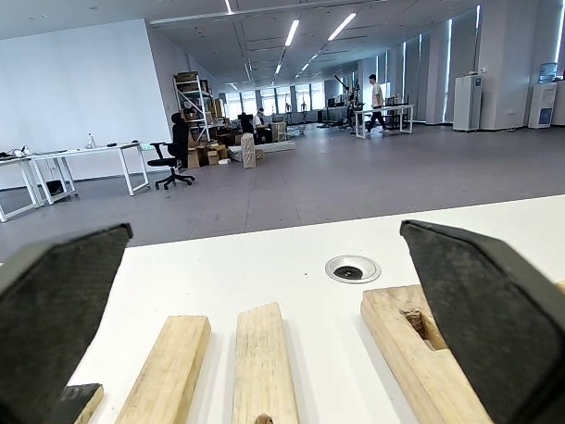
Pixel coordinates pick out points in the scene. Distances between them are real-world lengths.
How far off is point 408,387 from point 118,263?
0.180m

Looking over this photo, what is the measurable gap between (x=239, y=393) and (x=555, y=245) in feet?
1.358

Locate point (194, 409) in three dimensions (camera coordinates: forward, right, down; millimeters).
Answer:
(180, -57, 130)

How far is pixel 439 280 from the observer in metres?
0.074

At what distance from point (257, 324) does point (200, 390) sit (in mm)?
62

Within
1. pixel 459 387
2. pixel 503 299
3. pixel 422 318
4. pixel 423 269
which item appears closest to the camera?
pixel 503 299

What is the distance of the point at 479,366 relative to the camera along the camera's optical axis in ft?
0.200

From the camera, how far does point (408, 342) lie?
19.0 cm

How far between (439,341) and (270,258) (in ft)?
0.769

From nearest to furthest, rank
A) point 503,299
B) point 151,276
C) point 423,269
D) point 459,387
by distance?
point 503,299
point 423,269
point 459,387
point 151,276

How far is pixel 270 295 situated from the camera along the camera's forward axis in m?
0.304

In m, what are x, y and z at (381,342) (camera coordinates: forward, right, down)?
(0.211, 0.076, 0.100)

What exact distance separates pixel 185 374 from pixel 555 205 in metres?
0.624

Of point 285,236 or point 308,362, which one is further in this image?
point 285,236

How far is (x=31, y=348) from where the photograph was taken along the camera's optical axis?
5.3 centimetres

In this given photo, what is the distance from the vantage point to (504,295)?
0.053 meters

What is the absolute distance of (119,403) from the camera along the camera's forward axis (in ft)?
0.626

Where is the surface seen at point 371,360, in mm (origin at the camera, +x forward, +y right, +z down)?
(204, 67, 111)

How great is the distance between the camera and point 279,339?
0.211 m

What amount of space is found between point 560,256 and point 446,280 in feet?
1.240

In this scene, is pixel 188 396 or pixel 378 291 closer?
pixel 188 396

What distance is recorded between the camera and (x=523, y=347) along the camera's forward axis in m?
0.049

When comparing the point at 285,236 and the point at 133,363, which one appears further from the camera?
the point at 285,236
